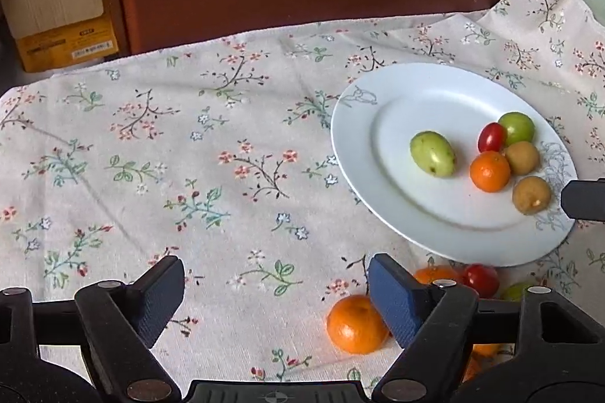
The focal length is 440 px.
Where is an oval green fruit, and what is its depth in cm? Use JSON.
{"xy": [432, 153], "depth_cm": 29.4}
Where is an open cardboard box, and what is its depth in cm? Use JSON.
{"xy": [56, 13], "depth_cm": 43.8}
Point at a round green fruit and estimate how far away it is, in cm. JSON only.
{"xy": [517, 128], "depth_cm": 30.6}
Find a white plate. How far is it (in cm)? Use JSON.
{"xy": [393, 112], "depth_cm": 34.1}
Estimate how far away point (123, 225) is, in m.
0.264
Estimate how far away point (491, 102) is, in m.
0.353
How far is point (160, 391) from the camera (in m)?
0.060
